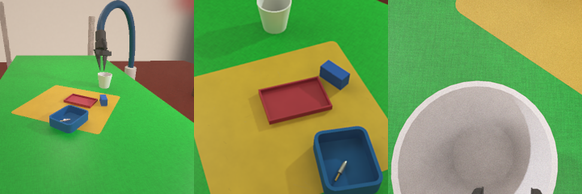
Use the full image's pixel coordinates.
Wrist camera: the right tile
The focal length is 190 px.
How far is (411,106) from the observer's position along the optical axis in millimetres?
184

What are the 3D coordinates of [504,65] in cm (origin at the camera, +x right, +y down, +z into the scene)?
(2.0, -3.0, 19.0)

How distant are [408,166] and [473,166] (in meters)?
0.07

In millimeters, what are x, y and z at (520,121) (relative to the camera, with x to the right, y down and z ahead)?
(23, 16, 125)

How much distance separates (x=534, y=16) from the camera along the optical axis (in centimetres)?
20.3

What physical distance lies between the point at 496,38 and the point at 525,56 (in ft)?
0.11

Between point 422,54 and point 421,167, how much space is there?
0.12 m

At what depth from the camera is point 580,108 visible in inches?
6.96

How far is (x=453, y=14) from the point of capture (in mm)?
207

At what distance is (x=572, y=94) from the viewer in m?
0.18

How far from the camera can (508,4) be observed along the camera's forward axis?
0.680 feet

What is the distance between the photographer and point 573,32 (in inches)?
7.74

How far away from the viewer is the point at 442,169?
0.469 ft
